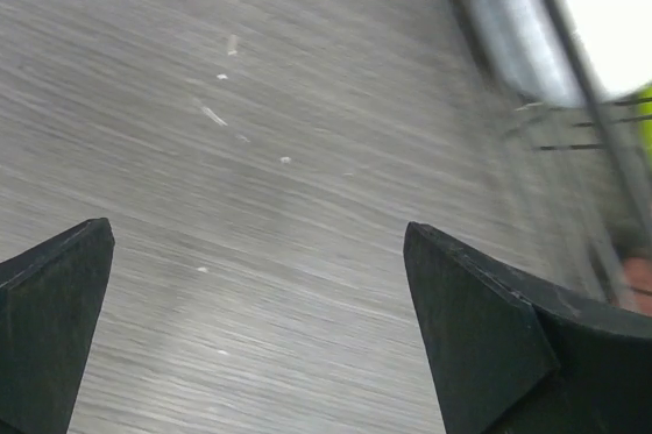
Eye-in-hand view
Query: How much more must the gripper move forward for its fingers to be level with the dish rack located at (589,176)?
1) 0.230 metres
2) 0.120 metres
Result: 2) 0.120 metres
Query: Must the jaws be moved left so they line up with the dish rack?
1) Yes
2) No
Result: 2) No
